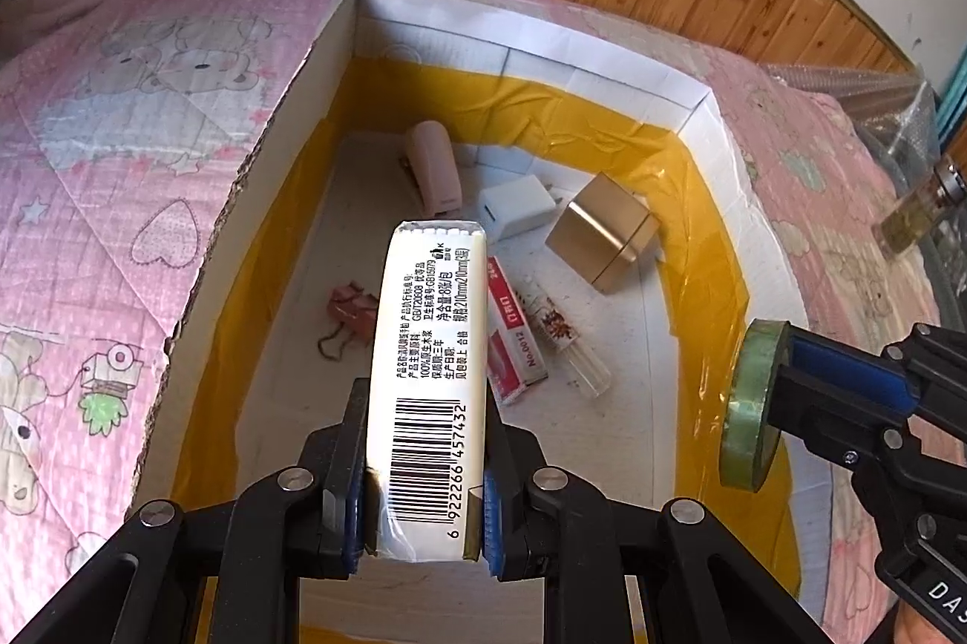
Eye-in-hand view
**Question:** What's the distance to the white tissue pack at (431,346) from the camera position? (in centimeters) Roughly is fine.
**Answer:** Roughly 10 centimeters from the viewpoint.

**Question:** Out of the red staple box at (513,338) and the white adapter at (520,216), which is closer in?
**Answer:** The red staple box is the nearer one.

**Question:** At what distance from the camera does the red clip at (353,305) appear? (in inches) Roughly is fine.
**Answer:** It's about 9 inches away.

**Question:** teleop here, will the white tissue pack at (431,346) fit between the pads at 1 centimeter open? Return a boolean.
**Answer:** false

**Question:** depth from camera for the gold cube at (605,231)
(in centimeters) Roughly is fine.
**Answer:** 25 centimeters or so.

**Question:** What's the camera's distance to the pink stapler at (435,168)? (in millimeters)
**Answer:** Its depth is about 265 millimeters.

